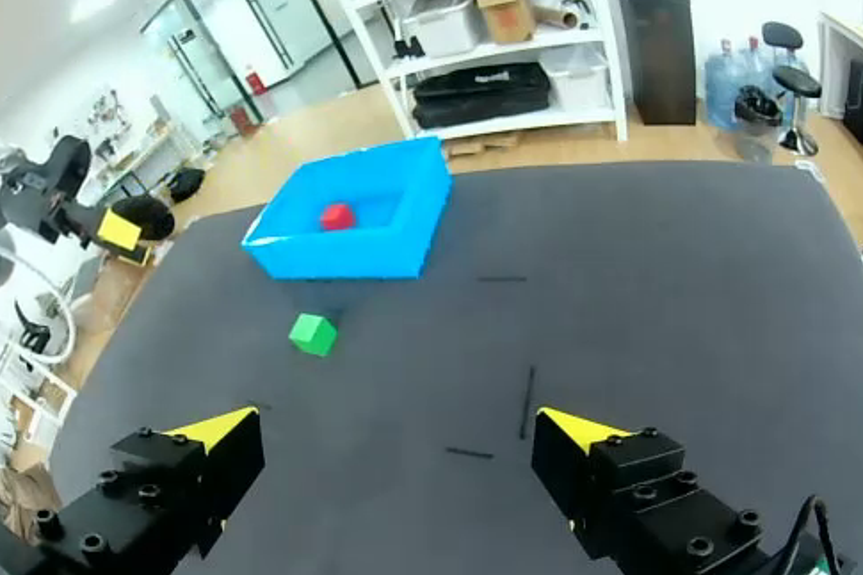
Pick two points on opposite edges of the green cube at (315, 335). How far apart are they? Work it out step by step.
Actual span ≈ 4.5 cm
Endpoints: (294, 325), (334, 345)
Apparent span = √((334 − 294)² + (345 − 325)²) = 45 px
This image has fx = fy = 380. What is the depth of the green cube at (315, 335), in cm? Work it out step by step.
Depth = focal length × actual span ÷ apparent span = 380 × 4.5 ÷ 45 = 38.0 cm
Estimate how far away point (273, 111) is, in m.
3.86
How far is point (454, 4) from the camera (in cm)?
127.0
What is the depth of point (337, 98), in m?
3.48
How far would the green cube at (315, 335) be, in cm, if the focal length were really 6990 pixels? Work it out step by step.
Depth = focal length × actual span ÷ apparent span = 6990 × 4.5 ÷ 45 = 699.0 cm
